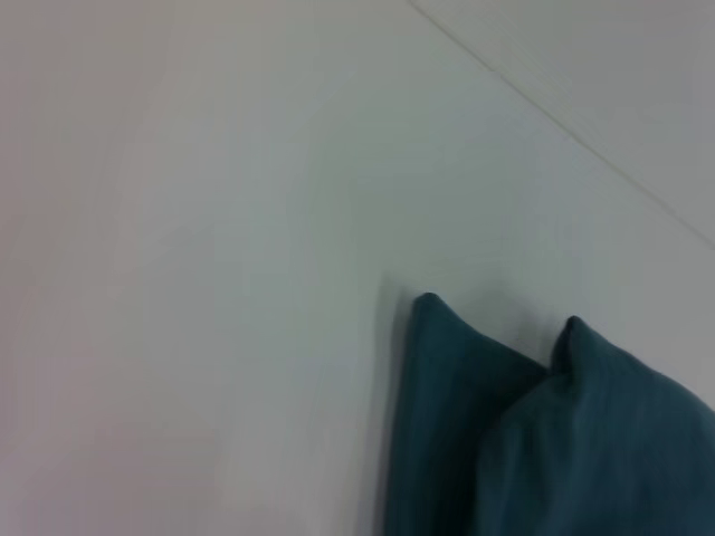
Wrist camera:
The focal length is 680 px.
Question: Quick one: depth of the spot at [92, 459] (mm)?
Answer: 169 mm

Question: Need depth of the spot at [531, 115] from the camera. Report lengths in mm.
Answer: 341 mm

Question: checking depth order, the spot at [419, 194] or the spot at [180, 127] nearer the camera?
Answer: The spot at [180, 127]

